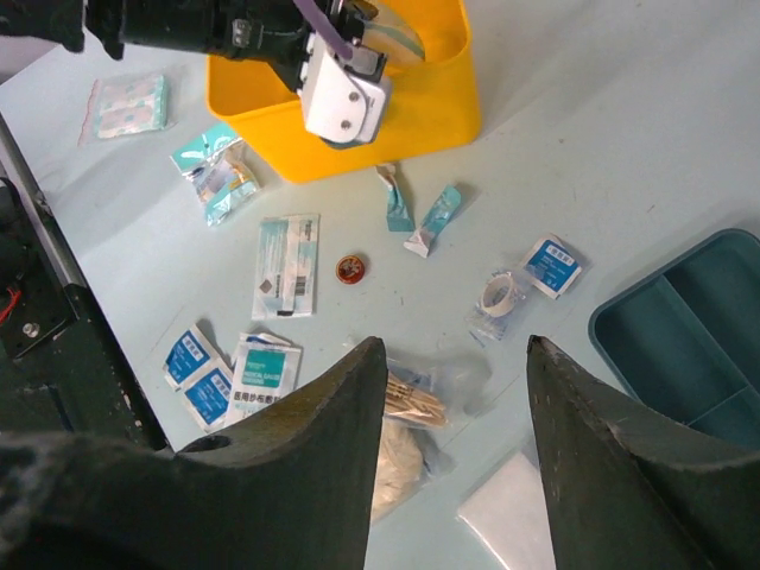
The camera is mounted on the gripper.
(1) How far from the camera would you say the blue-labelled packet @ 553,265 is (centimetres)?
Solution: Roughly 44.2 cm.
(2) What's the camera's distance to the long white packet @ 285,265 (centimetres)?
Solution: That's 48.6 cm.
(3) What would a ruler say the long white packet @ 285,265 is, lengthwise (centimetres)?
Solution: 10.2 cm or so.
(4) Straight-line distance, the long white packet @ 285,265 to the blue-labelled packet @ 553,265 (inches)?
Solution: Around 9.9 in, point to point.
